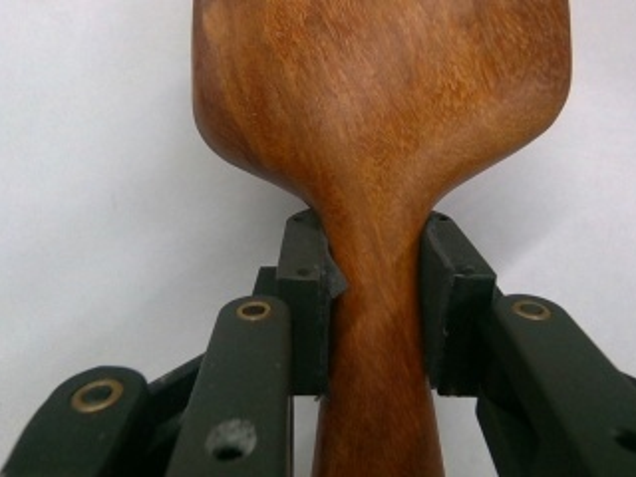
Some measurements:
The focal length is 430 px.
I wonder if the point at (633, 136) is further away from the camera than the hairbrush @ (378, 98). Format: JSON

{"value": true}

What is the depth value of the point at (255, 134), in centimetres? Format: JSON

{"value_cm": 7.9}

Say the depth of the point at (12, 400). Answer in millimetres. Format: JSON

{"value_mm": 123}

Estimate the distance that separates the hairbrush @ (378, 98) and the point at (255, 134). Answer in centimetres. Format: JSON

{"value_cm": 2.3}

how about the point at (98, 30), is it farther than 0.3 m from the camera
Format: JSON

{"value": false}

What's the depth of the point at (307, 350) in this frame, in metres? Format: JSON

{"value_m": 0.073}

